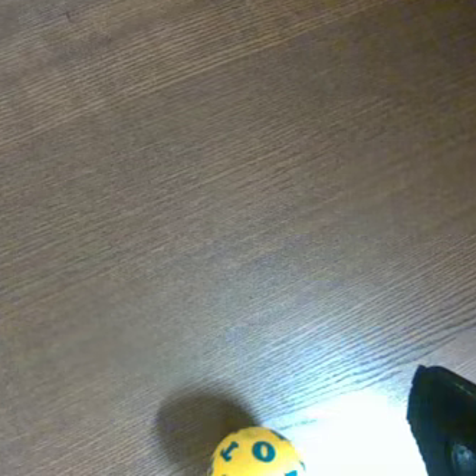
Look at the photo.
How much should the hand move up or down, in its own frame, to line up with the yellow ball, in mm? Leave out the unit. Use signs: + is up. -192
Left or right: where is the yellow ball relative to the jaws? right
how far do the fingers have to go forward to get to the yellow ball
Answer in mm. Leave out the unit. 137
